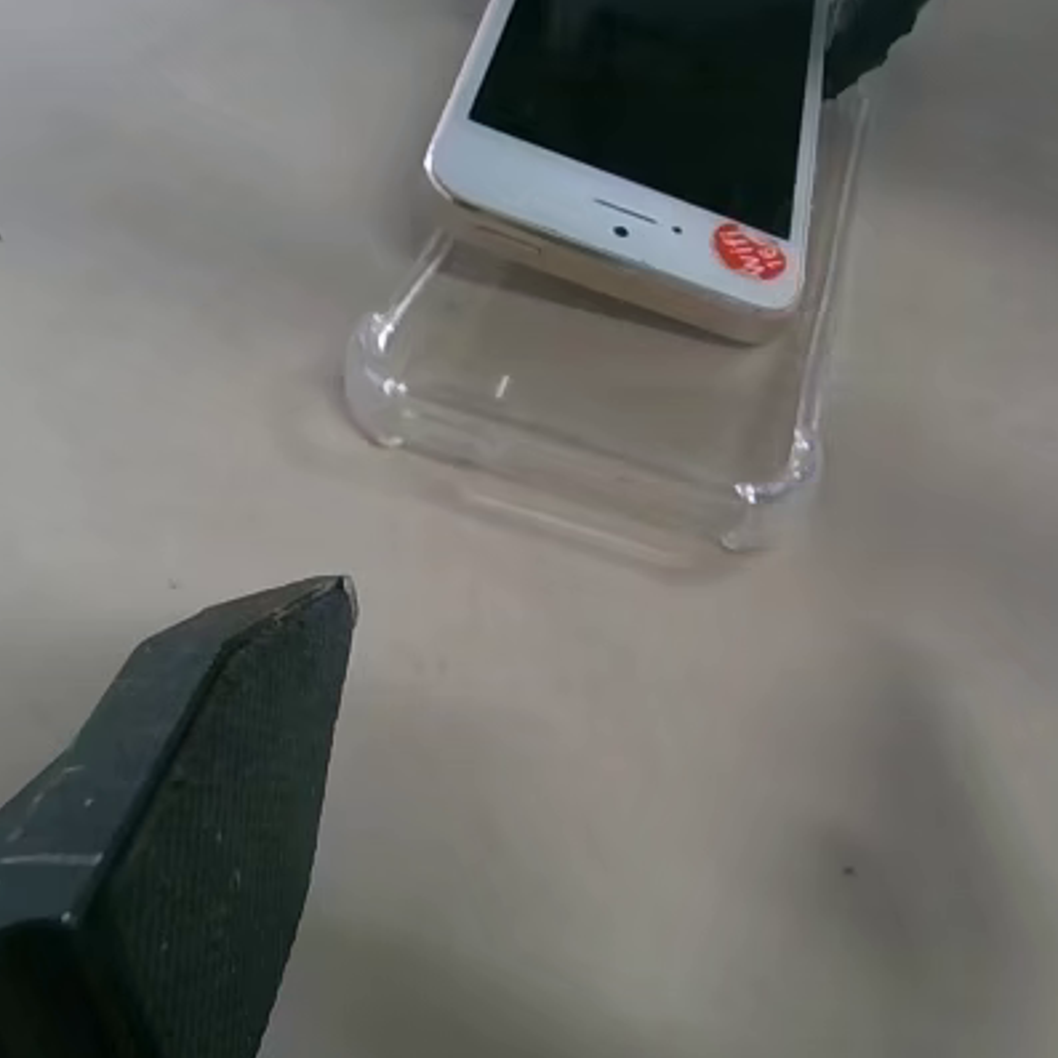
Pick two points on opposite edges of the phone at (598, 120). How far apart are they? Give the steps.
True size ≈ 5.7 cm
Edge pixels: (445, 107), (817, 139)
Apparent size = √((817 - 445)² + (139 - 107)²) = 373 px
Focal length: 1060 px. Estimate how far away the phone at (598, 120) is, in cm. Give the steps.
Depth = focal length · true size / apparent size = 1060 · 5.7 / 373 = 16.2 cm
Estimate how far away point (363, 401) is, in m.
0.13
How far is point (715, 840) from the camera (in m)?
0.11
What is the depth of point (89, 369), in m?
0.12
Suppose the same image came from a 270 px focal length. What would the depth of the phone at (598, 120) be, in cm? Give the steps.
Depth = focal length · true size / apparent size = 270 · 5.7 / 373 = 4.1 cm
